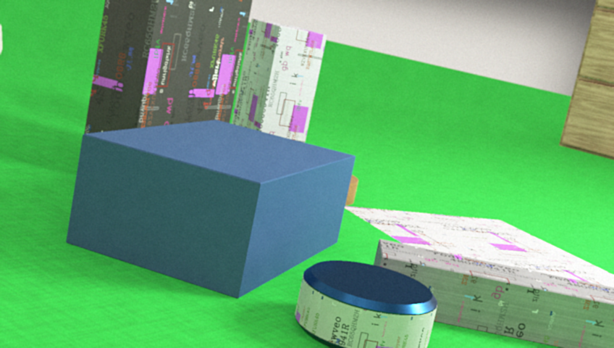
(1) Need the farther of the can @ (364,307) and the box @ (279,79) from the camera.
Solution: Looks like the box.
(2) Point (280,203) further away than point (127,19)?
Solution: No.
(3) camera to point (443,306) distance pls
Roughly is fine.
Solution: It's about 60 centimetres away.
